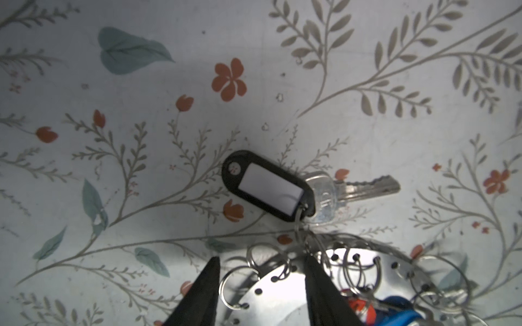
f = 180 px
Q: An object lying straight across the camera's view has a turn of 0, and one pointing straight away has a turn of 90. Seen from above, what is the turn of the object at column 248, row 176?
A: 28 degrees.
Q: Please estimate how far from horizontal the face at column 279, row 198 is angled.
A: 2 degrees.
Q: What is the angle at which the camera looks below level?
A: 78 degrees.
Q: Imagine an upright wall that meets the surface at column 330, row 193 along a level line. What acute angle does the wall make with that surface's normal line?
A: 1 degree.
